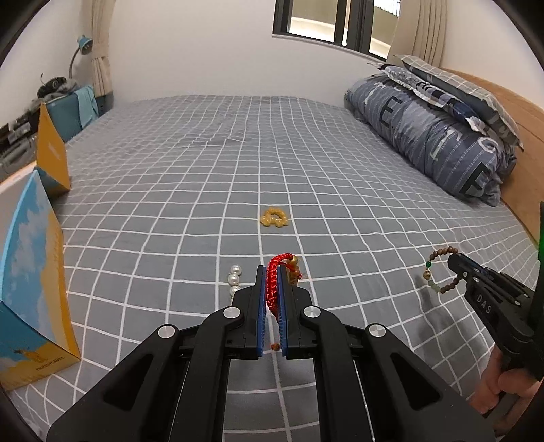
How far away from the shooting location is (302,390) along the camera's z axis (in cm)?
12.8

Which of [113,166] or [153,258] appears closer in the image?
[153,258]

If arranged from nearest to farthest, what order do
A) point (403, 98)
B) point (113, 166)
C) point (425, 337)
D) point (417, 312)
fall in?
point (425, 337) < point (417, 312) < point (113, 166) < point (403, 98)

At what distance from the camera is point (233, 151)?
51.0cm

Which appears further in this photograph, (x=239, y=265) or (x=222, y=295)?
(x=239, y=265)

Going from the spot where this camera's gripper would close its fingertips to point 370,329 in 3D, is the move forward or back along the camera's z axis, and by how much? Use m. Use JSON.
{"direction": "back", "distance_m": 0.069}

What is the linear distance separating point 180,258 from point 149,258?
1.55 inches

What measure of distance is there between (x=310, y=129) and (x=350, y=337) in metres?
0.818

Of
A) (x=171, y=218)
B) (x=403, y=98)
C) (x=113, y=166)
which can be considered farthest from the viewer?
(x=403, y=98)

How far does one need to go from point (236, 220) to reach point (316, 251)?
0.116m

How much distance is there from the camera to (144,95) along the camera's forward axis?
2.884 feet

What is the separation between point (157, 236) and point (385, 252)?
312 millimetres

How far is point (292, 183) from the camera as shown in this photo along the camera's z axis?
394mm

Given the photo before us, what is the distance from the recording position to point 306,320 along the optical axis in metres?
0.071

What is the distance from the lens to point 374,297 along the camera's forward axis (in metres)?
0.207

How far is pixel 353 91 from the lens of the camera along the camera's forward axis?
0.921 metres

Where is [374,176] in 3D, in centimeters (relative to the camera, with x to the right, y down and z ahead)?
(26.7, -12.3, 48.8)

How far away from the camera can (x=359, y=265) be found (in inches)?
9.55

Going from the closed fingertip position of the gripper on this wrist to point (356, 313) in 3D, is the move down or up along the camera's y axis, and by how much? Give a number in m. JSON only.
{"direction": "down", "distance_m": 0.058}

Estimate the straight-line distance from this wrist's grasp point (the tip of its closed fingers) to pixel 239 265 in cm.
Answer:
10.2

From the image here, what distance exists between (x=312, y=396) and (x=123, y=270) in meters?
0.232

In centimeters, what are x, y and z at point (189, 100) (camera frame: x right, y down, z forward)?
(-41.3, -62.5, 87.0)

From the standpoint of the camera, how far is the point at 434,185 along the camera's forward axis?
0.531 metres

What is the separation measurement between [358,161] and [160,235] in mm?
554

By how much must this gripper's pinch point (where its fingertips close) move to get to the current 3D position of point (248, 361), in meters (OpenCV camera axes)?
(-0.019, 0.081, 0.016)

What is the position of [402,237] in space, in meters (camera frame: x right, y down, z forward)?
(0.214, 0.023, 0.294)
